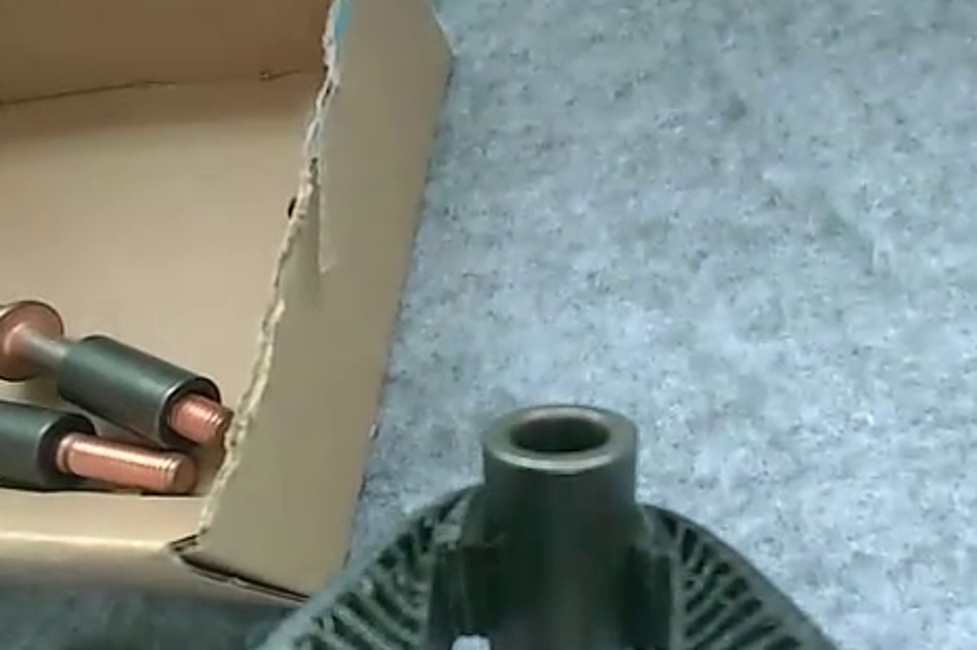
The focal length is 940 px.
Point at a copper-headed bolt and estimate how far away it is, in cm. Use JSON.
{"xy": [145, 393], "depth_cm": 21.0}
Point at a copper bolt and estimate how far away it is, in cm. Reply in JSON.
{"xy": [114, 465], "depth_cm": 21.1}
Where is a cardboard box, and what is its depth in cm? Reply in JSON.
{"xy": [145, 84], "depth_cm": 28.0}
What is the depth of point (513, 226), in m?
0.229
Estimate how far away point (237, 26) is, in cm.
25.3
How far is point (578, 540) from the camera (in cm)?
10.9
